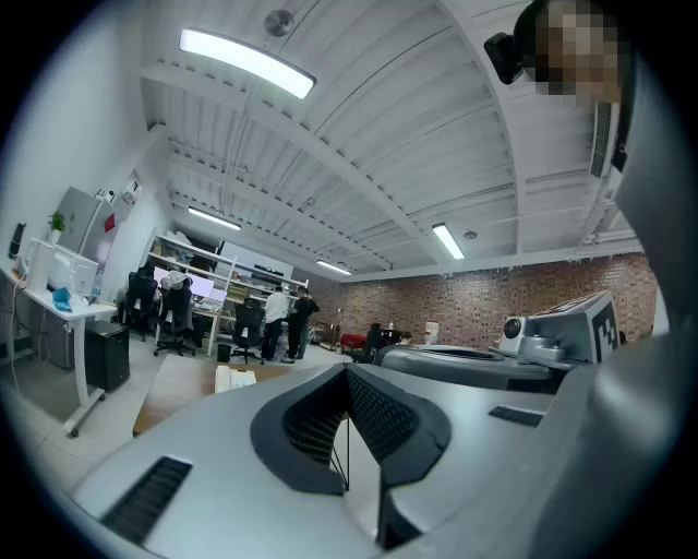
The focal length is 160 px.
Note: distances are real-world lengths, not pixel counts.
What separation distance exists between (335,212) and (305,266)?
8.475 feet

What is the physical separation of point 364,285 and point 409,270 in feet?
4.910

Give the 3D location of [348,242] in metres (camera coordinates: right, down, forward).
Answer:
(0.007, -0.765, 3.636)

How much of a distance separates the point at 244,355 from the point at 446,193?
3.920 metres

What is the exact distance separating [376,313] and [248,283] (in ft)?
10.895

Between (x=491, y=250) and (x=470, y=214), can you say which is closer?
(x=470, y=214)

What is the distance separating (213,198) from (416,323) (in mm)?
5147

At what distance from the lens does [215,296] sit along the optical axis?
256.8 cm

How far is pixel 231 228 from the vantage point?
11.769ft

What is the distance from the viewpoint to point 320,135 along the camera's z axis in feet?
4.724

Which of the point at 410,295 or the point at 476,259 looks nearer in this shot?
the point at 476,259

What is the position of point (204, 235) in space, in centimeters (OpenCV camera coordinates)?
(-398.8, -115.9, 364.4)

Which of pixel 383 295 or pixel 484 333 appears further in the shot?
pixel 383 295

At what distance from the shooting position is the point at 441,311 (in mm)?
3166

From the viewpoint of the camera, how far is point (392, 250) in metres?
3.803

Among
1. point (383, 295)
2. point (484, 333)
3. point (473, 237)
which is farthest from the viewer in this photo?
point (383, 295)

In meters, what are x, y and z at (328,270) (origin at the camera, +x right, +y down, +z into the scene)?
(-0.646, -0.226, 5.457)

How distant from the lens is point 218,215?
319.0cm

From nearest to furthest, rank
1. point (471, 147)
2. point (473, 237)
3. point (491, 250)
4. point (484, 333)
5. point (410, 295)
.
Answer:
point (471, 147) < point (473, 237) < point (484, 333) < point (491, 250) < point (410, 295)

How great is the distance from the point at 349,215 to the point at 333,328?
3799 millimetres

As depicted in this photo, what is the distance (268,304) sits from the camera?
9.802ft

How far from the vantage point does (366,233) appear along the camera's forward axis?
3.271 metres

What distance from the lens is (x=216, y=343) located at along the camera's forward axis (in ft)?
8.721
